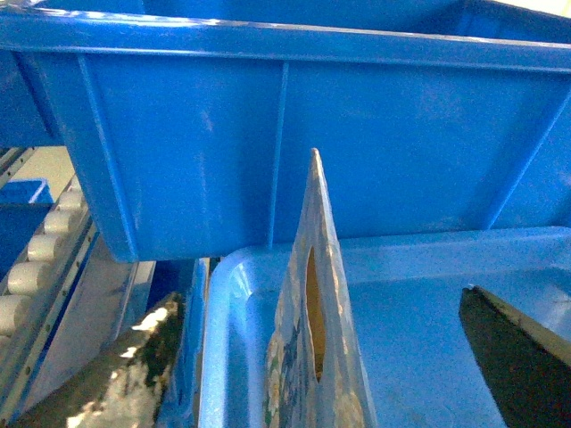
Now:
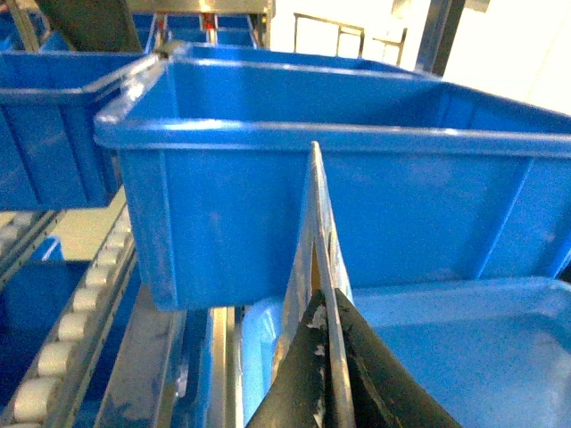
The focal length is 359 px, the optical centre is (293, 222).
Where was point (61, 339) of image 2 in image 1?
[11, 291]
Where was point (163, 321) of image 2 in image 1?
[121, 274]
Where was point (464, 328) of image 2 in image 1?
[469, 284]
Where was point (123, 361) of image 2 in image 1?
[71, 320]
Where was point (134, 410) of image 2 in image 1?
hidden
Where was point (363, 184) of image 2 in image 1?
[358, 107]
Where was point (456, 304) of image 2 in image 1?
[462, 257]
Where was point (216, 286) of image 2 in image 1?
[178, 234]
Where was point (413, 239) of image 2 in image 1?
[417, 181]
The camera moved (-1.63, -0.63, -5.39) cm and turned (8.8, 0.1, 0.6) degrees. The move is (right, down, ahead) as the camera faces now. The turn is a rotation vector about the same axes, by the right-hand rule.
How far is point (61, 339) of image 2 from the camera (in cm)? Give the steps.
In image 1: (11, 291)
Lens distortion: small
Without the rotation = (11, 291) rotated by (-8.8, -0.1, -0.6) degrees = (-1, 354)
Parallax in x = -1 - 61 = -62 px
Pixels from centre = -1 - 293 = -294 px
Depth = (focal length * move right - pixels from centre * move ahead) / parallax = (359 * (-1.63) - (-294) * (-5.39)) / (-62) = (-585.17 - 1584.66) / (-62) = -2169.83 / (-62) = 35.0 cm
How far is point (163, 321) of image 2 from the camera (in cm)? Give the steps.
In image 1: (121, 274)
Lens distortion: small
Without the rotation = (121, 274) rotated by (-8.8, -0.1, -0.6) degrees = (115, 334)
Parallax in x = 115 - 163 = -48 px
Pixels from centre = 115 - 293 = -178 px
Depth = (focal length * move right - pixels from centre * move ahead) / parallax = (359 * (-1.63) - (-178) * (-5.39)) / (-48) = (-585.17 - 959.42) / (-48) = -1544.59 / (-48) = 32.2 cm
